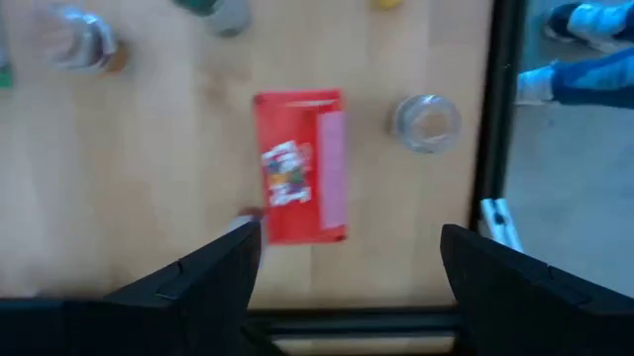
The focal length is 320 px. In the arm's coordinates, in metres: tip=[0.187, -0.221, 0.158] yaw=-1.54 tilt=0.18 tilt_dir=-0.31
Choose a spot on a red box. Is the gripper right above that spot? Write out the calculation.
Red box: pixel (296, 165)
Going straight down, the gripper lands at: (336, 204)
Gap right in the image ~ -0.018 m
Gap up in the image ~ 0.019 m
Image right, in the arm's axes = (cos(yaw), sin(yaw)) = (cos(-1.54), sin(-1.54)) = (0.031, -1.000)
Image up, in the arm's axes = (-sin(yaw), cos(yaw)) = (1.000, 0.031)
Move = gap right * image right + gap up * image up = -0.018 * (0.031, -1.000) + 0.019 * (1.000, 0.031) = (0.018, 0.019) m
Target = tip + move = (0.187, -0.221) + (0.018, 0.019) = (0.205, -0.202) m
Distance to move = sqrt(0.018**2 + 0.019**2) = 0.026 m
Lined up (within 0.02 m)? 0.026 >= 0.02, so no
